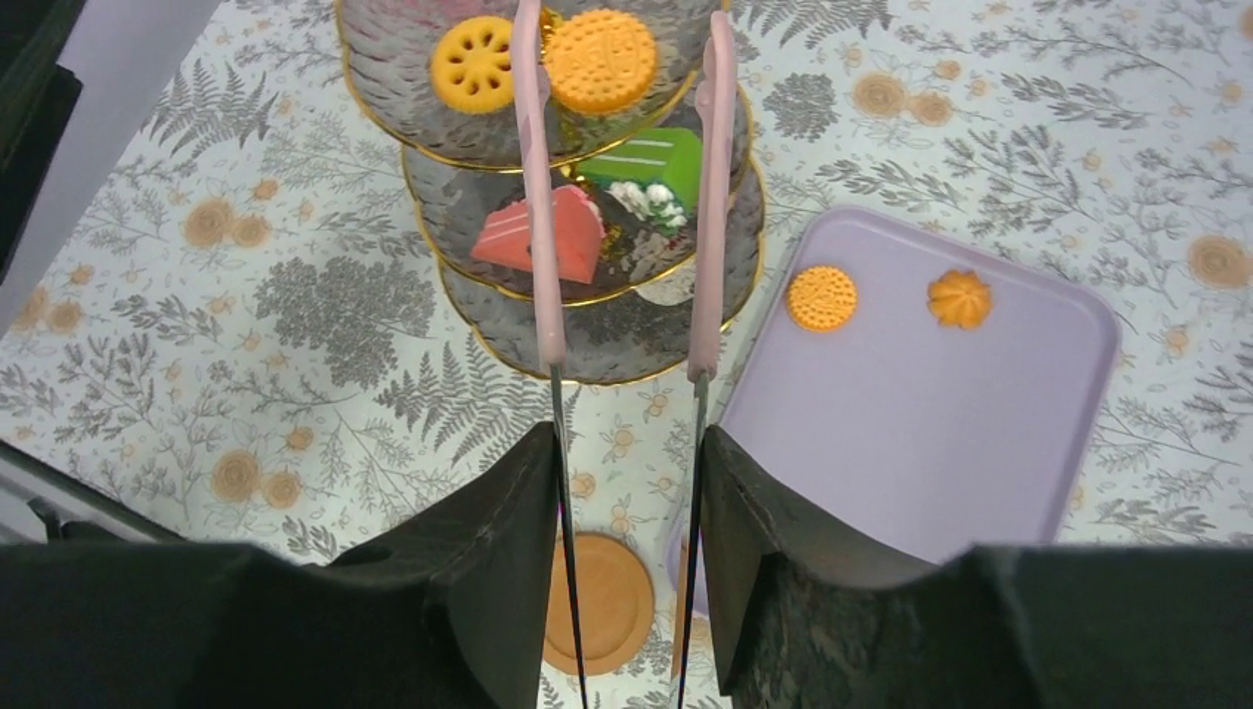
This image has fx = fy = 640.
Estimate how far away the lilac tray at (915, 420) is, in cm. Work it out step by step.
True size ≈ 22.3 cm
Edges: (760, 336), (1084, 452)
Size in pixels = √((1084 − 760)² + (452 − 336)²) = 344 px
Distance from the camera = focal length × true size ÷ size in pixels = 640 × 22.3 ÷ 344 = 41.5 cm
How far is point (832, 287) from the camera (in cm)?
45.2
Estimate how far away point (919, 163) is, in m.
0.481
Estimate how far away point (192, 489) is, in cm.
48.0
